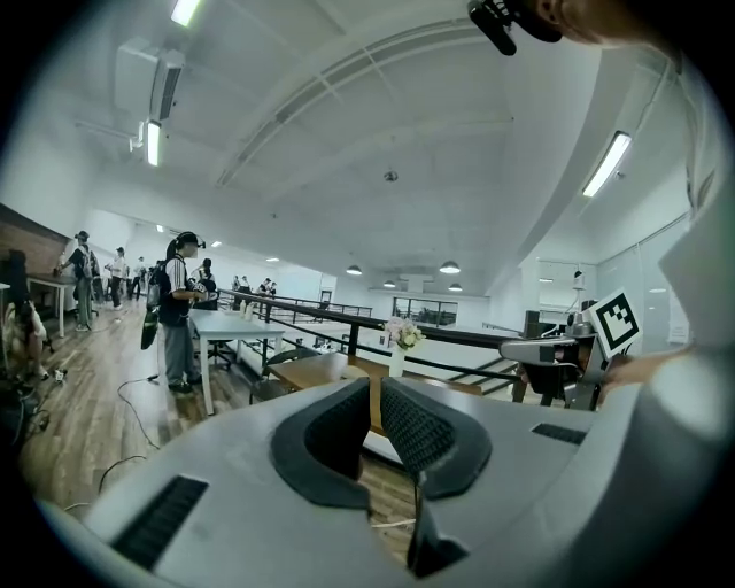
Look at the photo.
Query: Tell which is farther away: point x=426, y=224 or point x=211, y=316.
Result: Ranking point x=426, y=224 and point x=211, y=316 by depth, the farther comes out as point x=426, y=224.
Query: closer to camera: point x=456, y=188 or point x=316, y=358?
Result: For point x=456, y=188 versus point x=316, y=358, closer to the camera is point x=316, y=358.
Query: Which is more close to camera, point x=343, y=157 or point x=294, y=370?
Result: The nearer to the camera, of point x=343, y=157 and point x=294, y=370, is point x=294, y=370.
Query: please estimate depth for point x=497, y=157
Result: Measured from the camera, point x=497, y=157 is 1.94 m away.
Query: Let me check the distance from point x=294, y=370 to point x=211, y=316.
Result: The Euclidean distance from point x=294, y=370 to point x=211, y=316 measures 1.57 m.
